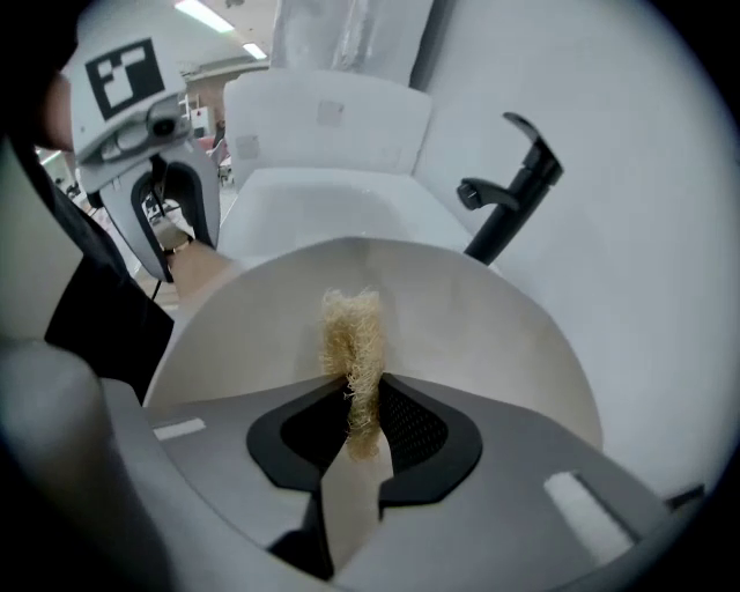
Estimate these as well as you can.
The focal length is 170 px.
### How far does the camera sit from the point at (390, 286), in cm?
It's roughly 17.5 cm from the lens.

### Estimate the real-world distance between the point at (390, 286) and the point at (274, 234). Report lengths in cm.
Looks like 19.2 cm.

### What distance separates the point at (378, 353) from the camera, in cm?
Close to 9.6 cm.

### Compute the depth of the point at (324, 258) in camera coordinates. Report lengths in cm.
Roughly 15.6 cm from the viewpoint.

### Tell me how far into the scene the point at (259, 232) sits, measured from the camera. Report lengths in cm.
About 22.9 cm from the camera.

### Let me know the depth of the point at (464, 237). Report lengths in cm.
It's 29.0 cm away.

